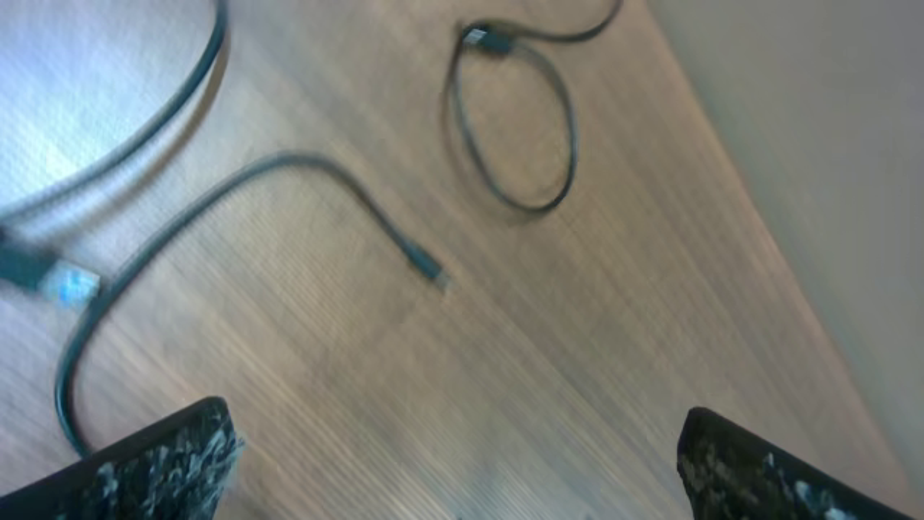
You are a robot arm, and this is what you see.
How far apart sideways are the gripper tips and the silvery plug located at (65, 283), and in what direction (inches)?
I'd say 5.3 in to the left.
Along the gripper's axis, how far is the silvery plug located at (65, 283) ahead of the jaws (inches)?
2.7 in forward.
